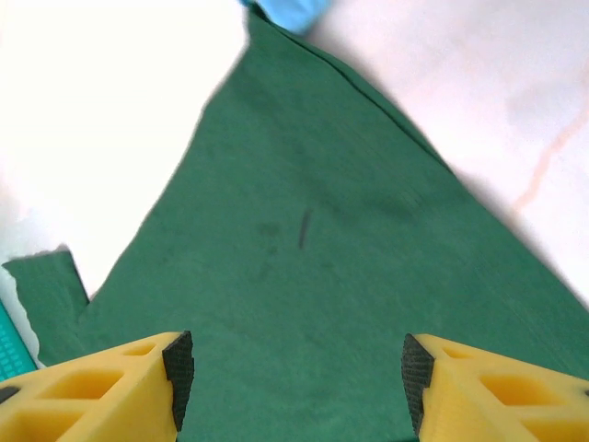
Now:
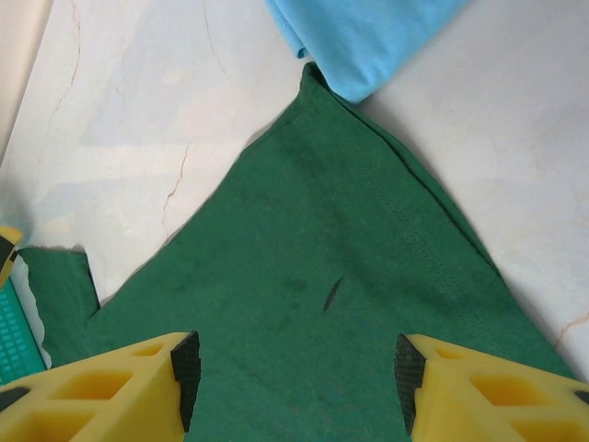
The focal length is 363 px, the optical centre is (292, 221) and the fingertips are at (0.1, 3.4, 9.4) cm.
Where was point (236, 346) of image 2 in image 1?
[223, 307]
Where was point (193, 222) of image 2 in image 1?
[168, 191]
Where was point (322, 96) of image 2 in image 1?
[268, 34]
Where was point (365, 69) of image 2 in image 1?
out of view
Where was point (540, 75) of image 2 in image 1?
out of view
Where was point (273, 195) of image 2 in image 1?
[237, 143]
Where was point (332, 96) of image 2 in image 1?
[278, 31]
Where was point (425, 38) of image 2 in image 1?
out of view
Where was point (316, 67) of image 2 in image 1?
[257, 5]
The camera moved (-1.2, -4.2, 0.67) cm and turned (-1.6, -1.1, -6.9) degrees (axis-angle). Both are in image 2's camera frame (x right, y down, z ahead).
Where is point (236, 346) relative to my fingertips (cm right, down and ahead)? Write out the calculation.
Match in image 1: (223, 307)
Lens distortion: small
With the camera's turn undone = (223, 307) rotated by (1.6, 1.1, 6.9) degrees = (221, 288)
Disparity in y = 288 - 346 = -58 px
Pixels from centre = 288 - 221 = 67 px
Depth = (focal length · move down - pixels from centre · move ahead) / disparity = (363 · (-4.2) - 67 · 0.67) / (-58) = (-1524.6 - 44.89) / (-58) = -1569.49 / (-58) = 27.1 cm
Right of the camera = (x - centre x) · depth / focal length = (236 - 292) · 27.1 / 363 = -4.2 cm
Down from the camera = (y - centre y) · depth / focal length = (346 - 221) · 27.1 / 363 = 9.3 cm
From the fingertips = (right, down, depth) - fingertips = (-4.2, 9.3, 27.1) - (0.1, 3.4, 9.4) = (-4.3, 5.9, 17.7) cm
Between the fingers? no
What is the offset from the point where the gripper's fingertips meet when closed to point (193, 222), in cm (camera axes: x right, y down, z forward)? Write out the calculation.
Match in image 1: (168, 191)
Lens distortion: small
With the camera's turn undone = (168, 191) rotated by (1.6, 1.1, 6.9) degrees = (180, 167)
Disparity in y = 167 - 222 = -55 px
Pixels from centre = 167 - 221 = -54 px
Depth = (focal length · move down - pixels from centre · move ahead) / disparity = (363 · (-4.2) - (-54) · 0.67) / (-55) = (-1524.6 - (-36.18)) / (-55) = -1488.42 / (-55) = 27.1 cm
Right of the camera = (x - centre x) · depth / focal length = (193 - 292) · 27.1 / 363 = -7.4 cm
Down from the camera = (y - centre y) · depth / focal length = (222 - 221) · 27.1 / 363 = 0.1 cm
From the fingertips = (right, down, depth) - fingertips = (-7.4, 0.1, 27.1) - (0.1, 3.4, 9.4) = (-7.5, -3.3, 17.7) cm
Between the fingers? no
